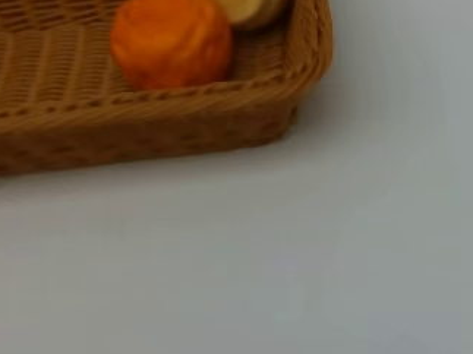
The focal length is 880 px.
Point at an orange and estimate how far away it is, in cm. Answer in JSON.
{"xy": [170, 34], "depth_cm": 52.8}
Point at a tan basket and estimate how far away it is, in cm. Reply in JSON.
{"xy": [13, 88], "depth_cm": 58.8}
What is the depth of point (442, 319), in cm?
44.6
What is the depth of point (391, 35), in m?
0.622
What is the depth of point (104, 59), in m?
0.605
